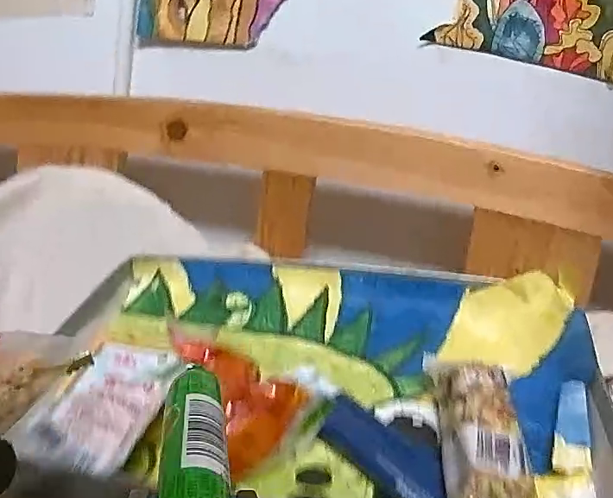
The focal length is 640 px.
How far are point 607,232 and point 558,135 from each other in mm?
111

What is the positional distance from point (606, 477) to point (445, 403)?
4.13 inches

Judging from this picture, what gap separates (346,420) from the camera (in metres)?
0.36

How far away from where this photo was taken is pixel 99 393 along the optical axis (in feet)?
1.25

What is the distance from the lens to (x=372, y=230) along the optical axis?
58.2 cm

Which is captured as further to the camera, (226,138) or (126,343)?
(226,138)

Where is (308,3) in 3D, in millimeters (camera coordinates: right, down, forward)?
(9, -241, 602)

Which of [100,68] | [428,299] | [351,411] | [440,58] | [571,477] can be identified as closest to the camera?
[571,477]

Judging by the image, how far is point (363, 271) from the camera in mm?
500

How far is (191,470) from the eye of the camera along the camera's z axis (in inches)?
5.18

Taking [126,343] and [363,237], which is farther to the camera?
[363,237]

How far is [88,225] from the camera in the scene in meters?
0.53

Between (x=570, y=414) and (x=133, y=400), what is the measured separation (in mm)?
271

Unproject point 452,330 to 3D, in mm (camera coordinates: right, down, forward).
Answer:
(110, 57, 472)

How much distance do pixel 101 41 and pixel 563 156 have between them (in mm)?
478

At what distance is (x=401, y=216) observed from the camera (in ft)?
1.89

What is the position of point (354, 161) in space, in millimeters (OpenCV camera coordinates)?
(42, -75, 551)

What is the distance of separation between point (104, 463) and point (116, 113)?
389 mm

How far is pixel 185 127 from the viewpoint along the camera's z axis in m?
0.57

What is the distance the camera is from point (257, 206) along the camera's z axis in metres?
0.59

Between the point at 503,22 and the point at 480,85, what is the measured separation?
0.222 ft

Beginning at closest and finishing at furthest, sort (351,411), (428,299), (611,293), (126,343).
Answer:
(351,411) → (126,343) → (428,299) → (611,293)

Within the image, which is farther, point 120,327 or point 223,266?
point 223,266
